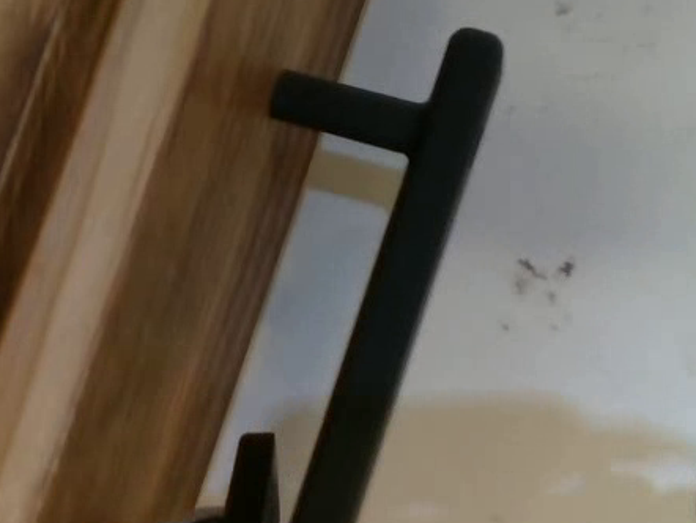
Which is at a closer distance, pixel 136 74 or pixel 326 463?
pixel 136 74

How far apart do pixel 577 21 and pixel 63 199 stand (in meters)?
0.186

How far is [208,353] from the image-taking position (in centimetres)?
26.4

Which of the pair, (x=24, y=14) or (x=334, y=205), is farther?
(x=334, y=205)

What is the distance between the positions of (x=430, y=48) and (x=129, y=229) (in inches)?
6.09

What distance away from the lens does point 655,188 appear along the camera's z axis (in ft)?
0.977

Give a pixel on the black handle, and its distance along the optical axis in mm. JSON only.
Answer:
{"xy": [397, 285], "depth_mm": 235}

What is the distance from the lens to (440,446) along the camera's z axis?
29.5 centimetres

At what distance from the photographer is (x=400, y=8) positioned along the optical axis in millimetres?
324

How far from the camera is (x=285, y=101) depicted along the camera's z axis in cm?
25.2

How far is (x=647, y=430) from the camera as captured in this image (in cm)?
28.5

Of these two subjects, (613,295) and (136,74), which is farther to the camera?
(613,295)

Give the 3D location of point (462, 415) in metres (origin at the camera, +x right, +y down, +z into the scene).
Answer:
(0.035, 0.048, 0.296)

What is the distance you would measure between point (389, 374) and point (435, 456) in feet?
0.236

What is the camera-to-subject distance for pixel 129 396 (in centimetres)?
22.1

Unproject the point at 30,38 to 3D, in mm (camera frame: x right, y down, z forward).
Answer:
(-63, -44, 190)

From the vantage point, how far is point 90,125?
7.90 inches
